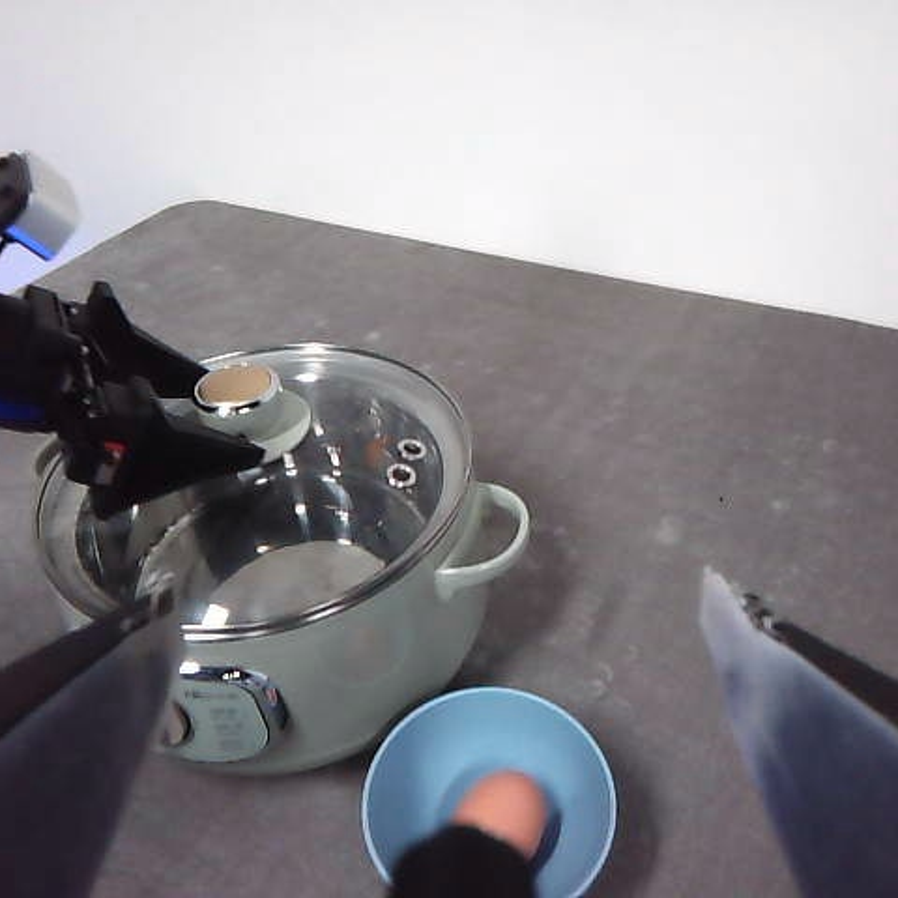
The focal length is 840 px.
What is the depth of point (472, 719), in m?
0.443
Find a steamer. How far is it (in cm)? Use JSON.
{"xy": [399, 638], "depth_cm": 42.1}
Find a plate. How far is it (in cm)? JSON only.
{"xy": [399, 767], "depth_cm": 42.5}
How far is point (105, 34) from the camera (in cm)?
100.1
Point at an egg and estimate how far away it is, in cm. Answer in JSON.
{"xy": [500, 807], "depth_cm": 40.8}
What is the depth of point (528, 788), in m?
0.419
